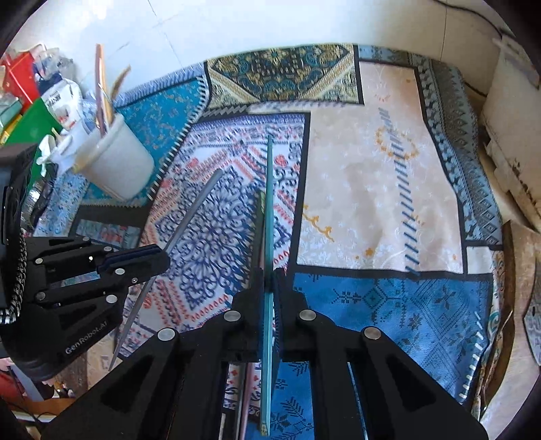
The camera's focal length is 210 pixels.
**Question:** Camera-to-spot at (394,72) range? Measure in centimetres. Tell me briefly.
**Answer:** Approximately 20.0 centimeters.

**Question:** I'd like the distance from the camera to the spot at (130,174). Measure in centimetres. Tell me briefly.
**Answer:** 22.1 centimeters or so.

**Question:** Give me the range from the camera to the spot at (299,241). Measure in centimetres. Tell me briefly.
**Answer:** Roughly 17.1 centimeters from the viewpoint.

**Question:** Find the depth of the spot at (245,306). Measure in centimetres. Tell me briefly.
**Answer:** Close to 8.9 centimeters.

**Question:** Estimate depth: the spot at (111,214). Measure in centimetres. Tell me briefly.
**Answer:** About 24.4 centimeters.

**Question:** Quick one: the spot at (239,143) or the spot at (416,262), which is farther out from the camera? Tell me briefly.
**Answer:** Probably the spot at (239,143).

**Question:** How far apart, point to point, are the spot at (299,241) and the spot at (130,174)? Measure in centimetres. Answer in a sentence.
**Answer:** I get 22.0 centimeters.

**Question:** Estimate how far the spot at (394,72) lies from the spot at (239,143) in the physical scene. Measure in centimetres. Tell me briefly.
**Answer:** Approximately 25.6 centimeters.

